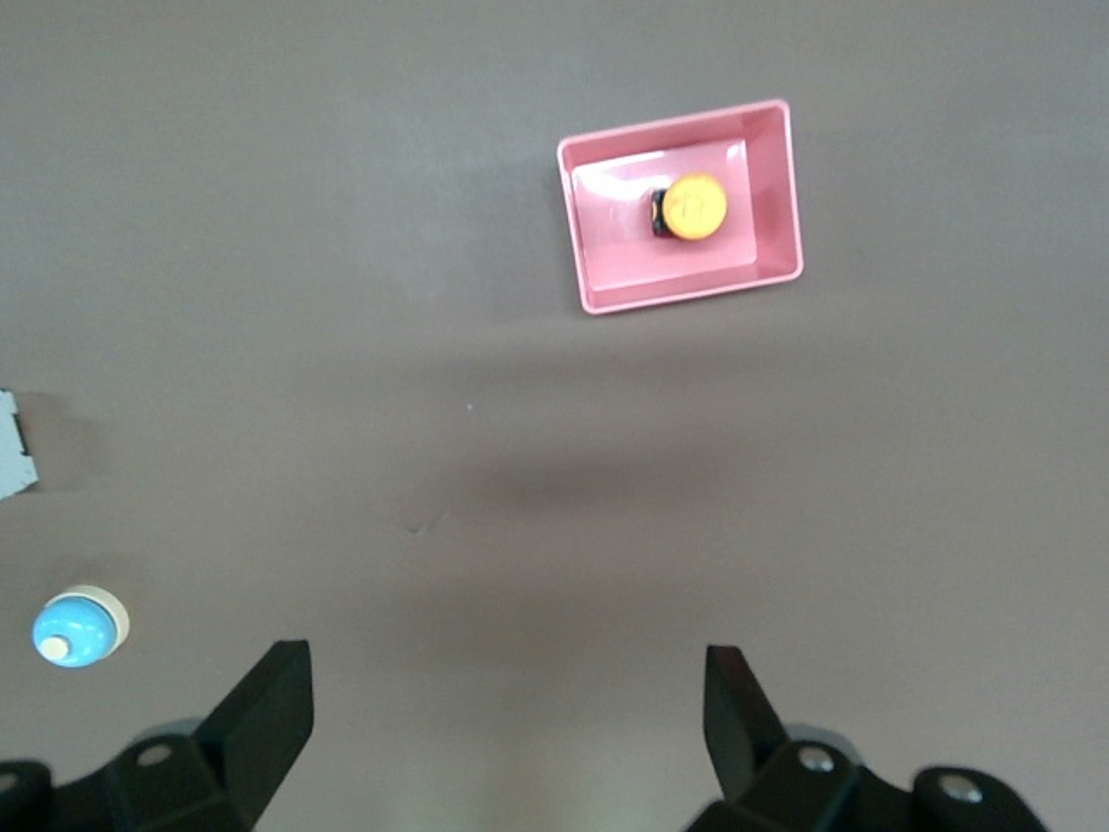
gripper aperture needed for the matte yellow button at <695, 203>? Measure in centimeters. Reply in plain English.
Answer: The matte yellow button at <695, 203> is roughly 3.9 cm across.
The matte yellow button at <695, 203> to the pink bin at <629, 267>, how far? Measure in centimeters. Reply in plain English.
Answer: From the matte yellow button at <695, 203> to the pink bin at <629, 267> it is 9.5 cm.
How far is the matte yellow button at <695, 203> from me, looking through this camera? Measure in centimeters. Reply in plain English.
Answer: The distance between the lens and the matte yellow button at <695, 203> is 40.7 cm.
